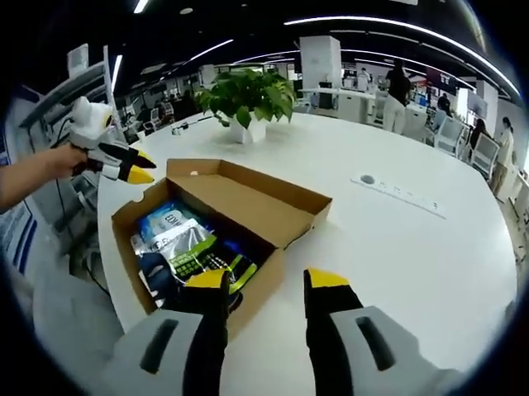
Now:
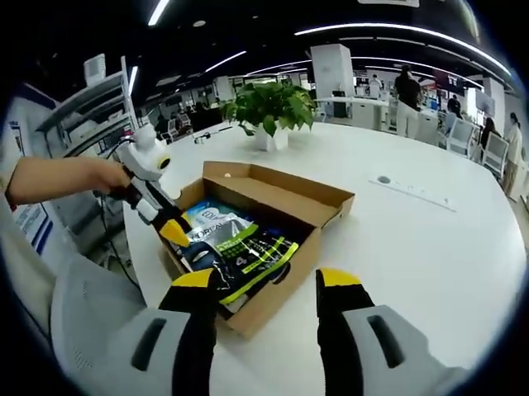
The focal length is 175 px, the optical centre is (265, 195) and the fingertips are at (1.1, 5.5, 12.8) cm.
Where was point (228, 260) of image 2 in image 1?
[181, 279]
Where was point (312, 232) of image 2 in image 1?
[272, 253]
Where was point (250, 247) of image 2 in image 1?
[205, 265]
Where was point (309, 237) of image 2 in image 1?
[269, 259]
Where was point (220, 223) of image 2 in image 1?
[179, 231]
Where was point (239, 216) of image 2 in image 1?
[199, 223]
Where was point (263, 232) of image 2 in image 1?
[220, 246]
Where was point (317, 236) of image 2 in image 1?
[280, 257]
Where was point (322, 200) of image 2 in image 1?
[296, 205]
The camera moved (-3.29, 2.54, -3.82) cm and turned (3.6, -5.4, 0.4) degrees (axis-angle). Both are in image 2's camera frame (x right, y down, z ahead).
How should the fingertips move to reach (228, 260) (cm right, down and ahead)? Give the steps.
Match in image 1: (181, 279)
Lens distortion: too large to triangulate
Depth by eye ≈ 20.7 cm
Right of the camera ≈ -4.7 cm
Down from the camera ≈ 8.4 cm
Offset = (right, down, depth) - fingertips = (-4.7, 8.4, 20.7) - (1.1, 5.5, 12.8) = (-5.8, 2.9, 7.9) cm
Between the fingers? no
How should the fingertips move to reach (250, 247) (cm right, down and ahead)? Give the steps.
Match in image 1: (205, 265)
Lens distortion: too large to triangulate
Depth by eye ≈ 22.8 cm
Right of the camera ≈ -2.0 cm
Down from the camera ≈ 7.2 cm
Offset = (right, down, depth) - fingertips = (-2.0, 7.2, 22.8) - (1.1, 5.5, 12.8) = (-3.1, 1.7, 10.0) cm
Between the fingers? no
